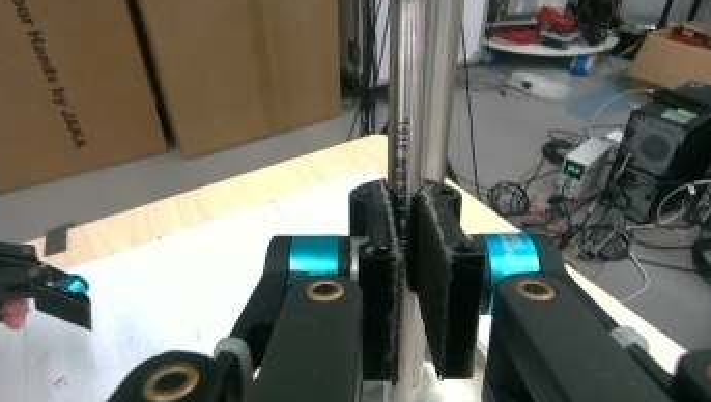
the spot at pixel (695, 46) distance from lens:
2.05 m
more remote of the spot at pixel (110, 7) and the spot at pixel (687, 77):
the spot at pixel (687, 77)
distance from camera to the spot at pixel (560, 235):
1.46 m
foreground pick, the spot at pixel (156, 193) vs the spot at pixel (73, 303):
the spot at pixel (73, 303)
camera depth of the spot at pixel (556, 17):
2.58 m
